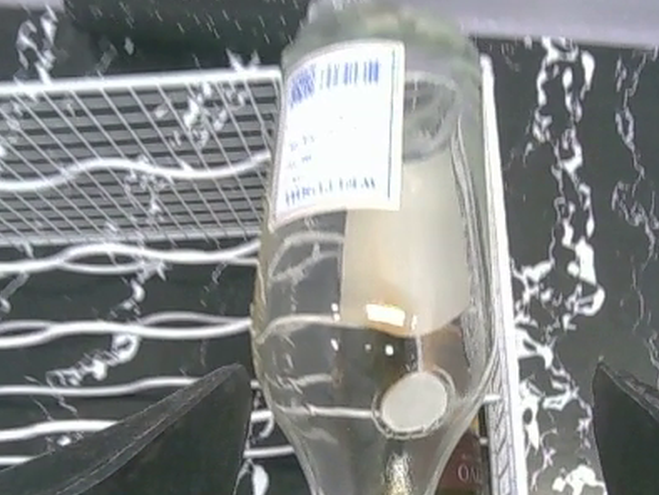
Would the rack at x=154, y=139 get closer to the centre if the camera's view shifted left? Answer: Yes
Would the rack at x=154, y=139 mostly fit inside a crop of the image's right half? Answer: No
